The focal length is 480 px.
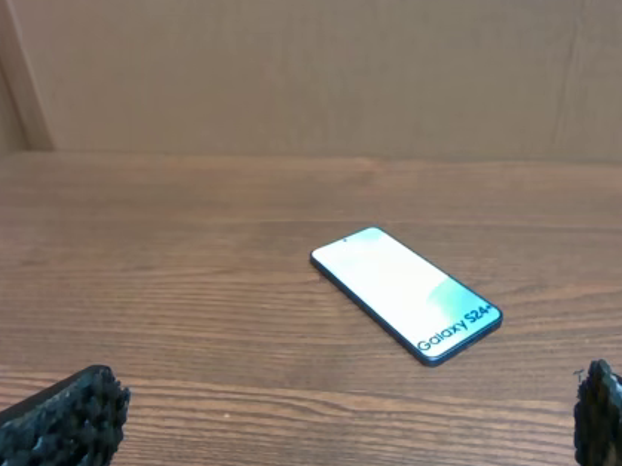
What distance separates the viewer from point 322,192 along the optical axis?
54.3cm

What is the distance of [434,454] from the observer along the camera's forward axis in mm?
261

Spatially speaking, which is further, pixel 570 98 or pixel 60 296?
pixel 570 98

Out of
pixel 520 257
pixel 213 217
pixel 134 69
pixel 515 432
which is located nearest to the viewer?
pixel 515 432

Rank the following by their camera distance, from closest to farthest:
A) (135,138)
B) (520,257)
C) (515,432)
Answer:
(515,432), (520,257), (135,138)

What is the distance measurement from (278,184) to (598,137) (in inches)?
15.47

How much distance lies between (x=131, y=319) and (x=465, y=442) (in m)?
0.26

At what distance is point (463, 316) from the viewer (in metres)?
0.34

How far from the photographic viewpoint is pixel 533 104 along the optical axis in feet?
1.80

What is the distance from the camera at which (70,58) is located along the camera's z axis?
0.63 m

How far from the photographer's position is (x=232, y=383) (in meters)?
0.32

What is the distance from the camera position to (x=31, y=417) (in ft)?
0.25

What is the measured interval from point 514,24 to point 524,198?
0.641 feet

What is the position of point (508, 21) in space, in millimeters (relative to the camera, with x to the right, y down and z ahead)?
(219, -235, 509)

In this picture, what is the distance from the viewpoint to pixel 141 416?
30.4cm

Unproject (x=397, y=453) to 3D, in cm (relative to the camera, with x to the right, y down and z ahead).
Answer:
(4.8, 12.2, 26.4)

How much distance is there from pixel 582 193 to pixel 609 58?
0.16m

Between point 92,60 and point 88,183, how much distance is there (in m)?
0.16

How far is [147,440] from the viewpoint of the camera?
28.9 centimetres

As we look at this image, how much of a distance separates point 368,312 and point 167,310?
157 millimetres

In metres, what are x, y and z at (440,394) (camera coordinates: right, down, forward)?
(0.080, 0.100, 0.295)

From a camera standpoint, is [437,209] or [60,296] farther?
[437,209]

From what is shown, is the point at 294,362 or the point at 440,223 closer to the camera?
the point at 294,362
